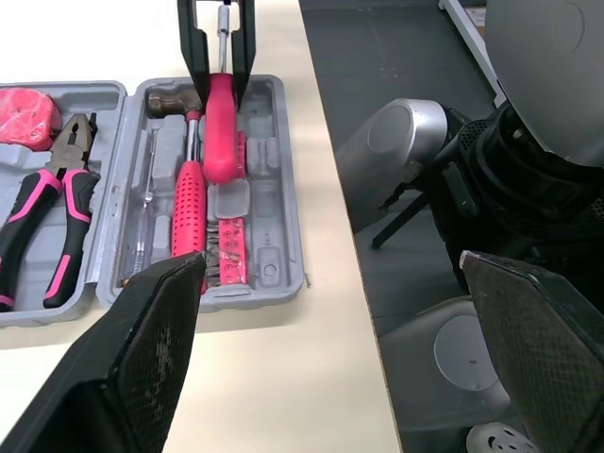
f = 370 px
Measured from the camera, the hammer at column 189, row 203 is 23.9cm away.
The spot at column 97, row 112 sits 28.1cm from the camera.
Taking depth into account, the spot at column 111, row 316 and the hammer at column 189, row 203 are 18.1cm apart.
Ranking the spot at column 167, row 239 and the spot at column 111, row 316 by depth, the farther comes out as the spot at column 167, row 239.
The distance from the camera to the spot at column 466, row 167 comes out to 31.9cm.
The segment joining the spot at column 511, row 92 and the spot at column 466, row 167 has a length of 8.7cm.
The 3D distance between the spot at column 97, row 112 and the spot at column 167, row 239 comes to 13.0cm.
